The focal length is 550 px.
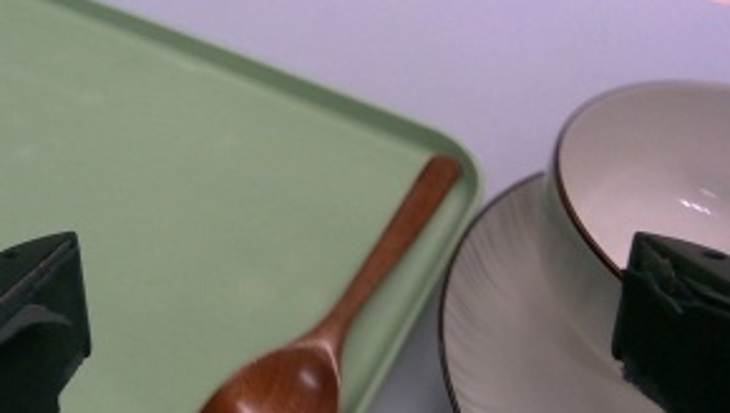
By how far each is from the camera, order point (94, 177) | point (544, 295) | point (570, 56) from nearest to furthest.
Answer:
point (544, 295) → point (94, 177) → point (570, 56)

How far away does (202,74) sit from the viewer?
30.0 centimetres

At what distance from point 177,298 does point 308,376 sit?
0.07m

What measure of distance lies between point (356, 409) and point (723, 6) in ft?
1.22

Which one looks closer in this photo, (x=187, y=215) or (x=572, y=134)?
(x=572, y=134)

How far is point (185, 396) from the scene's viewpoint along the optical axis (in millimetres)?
183

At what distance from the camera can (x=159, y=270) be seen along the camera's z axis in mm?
215

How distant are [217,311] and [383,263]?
68 mm

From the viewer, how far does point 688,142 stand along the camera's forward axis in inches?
8.26

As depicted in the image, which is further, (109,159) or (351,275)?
(109,159)

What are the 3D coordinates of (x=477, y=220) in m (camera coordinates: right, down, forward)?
(0.041, 0.005, 0.208)

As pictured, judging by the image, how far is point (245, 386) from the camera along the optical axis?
0.568ft

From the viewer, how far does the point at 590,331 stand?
0.17m

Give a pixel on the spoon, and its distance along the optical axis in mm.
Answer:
[310, 376], 181 mm

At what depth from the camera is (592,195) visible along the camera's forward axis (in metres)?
0.20

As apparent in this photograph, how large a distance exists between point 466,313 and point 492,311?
0.02m

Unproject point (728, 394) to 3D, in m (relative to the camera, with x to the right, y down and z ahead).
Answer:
(0.046, 0.024, 0.075)

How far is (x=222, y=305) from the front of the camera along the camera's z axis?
208 mm
